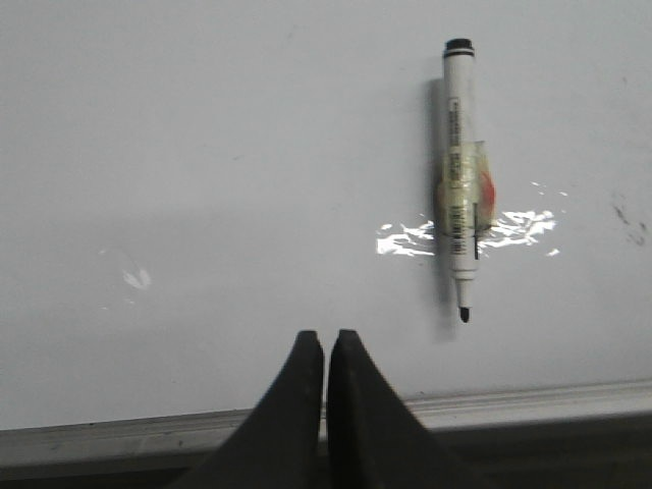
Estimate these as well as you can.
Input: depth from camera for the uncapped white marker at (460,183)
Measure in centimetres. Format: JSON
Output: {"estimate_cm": 23.6}
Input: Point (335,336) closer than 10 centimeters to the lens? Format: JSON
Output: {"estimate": false}
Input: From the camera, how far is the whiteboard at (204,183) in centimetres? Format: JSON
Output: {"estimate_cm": 26.5}
